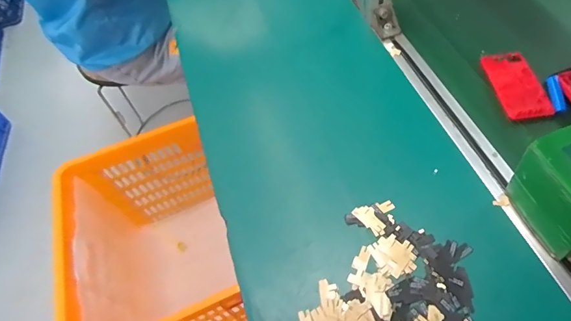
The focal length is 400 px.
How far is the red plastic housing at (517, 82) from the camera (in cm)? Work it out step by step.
Endpoints: (500, 54), (533, 118)
Real span ~ 10.2 cm
Span in pixels = sqrt((533 - 500)**2 + (118 - 54)**2) = 72 px
Distance = focal length * real span / span in pixels = 400 * 10.2 / 72 = 56.7 cm
